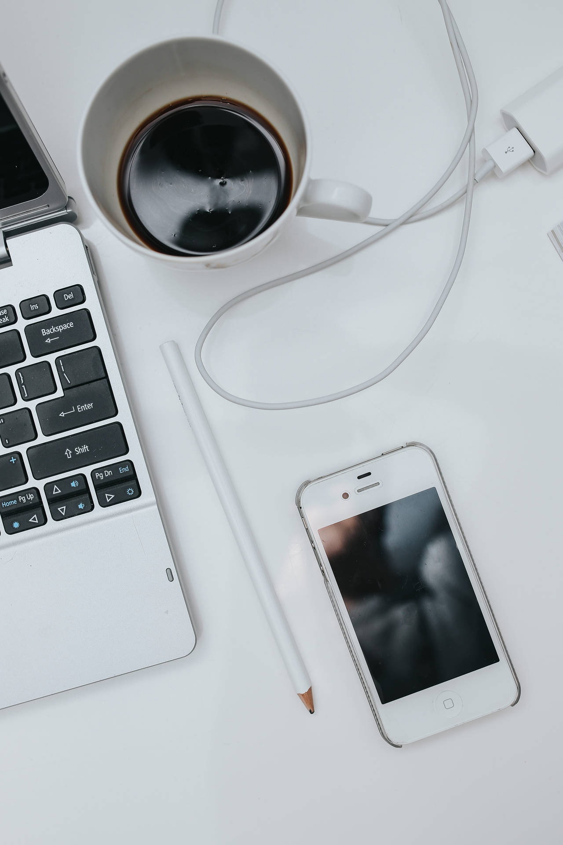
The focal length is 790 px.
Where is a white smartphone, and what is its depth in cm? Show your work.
Position in the image: (407, 595)
Edges: (360, 465), (456, 724)
Span in pixels = sqrt((456 - 360)^2 + (724 - 465)^2) = 276 px
Actual span: about 11.7 cm
Depth = focal length * actual span / span in pixels = 790 * 11.7 / 276 = 33.5 cm
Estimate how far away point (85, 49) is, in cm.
33.9
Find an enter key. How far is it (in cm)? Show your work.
Position in the image: (77, 407)
Edges: (39, 422), (112, 394)
Span in pixels = sqrt((112 - 39)^2 + (422 - 394)^2) = 78 px
Actual span: about 3.1 cm
Depth = focal length * actual span / span in pixels = 790 * 3.1 / 78 = 31.4 cm
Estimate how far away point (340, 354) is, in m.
0.338
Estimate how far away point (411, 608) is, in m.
0.334
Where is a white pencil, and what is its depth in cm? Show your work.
Position in the image: (239, 523)
Edges: (166, 343), (312, 710)
Span in pixels = sqrt((312 - 166)^2 + (710 - 343)^2) = 395 px
Actual span: about 16.6 cm
Depth = focal length * actual span / span in pixels = 790 * 16.6 / 395 = 33.2 cm
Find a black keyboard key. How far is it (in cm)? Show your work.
Position in the image: (78, 450)
Edges: (30, 464), (124, 437)
Span in pixels = sqrt((124 - 30)^2 + (464 - 437)^2) = 98 px
Actual span: about 3.9 cm
Depth = focal length * actual span / span in pixels = 790 * 3.9 / 98 = 31.4 cm
